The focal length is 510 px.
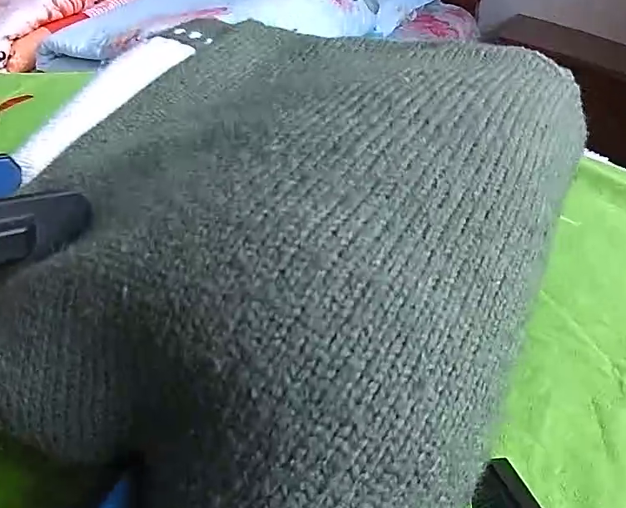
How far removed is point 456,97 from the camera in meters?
0.139

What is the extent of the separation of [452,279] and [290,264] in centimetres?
3.2

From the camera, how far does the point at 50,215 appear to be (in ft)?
0.412

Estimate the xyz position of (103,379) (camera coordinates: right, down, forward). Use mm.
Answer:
(-42, 24, 94)

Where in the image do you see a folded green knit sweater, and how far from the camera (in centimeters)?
(281, 260), 9.5 centimeters

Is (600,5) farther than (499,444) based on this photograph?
Yes

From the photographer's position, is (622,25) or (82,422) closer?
(82,422)

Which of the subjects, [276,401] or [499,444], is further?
[499,444]

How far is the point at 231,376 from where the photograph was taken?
0.278 ft

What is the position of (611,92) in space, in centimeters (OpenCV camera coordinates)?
(76.6, -44.6, 112.5)

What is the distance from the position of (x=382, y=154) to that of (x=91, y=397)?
84 mm

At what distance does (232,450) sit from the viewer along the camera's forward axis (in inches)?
3.17

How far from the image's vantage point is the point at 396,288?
0.306 feet

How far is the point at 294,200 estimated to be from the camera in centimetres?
10.6

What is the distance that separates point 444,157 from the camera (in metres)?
0.120

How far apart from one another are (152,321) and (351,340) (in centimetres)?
3.7

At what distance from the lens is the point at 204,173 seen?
0.121 metres
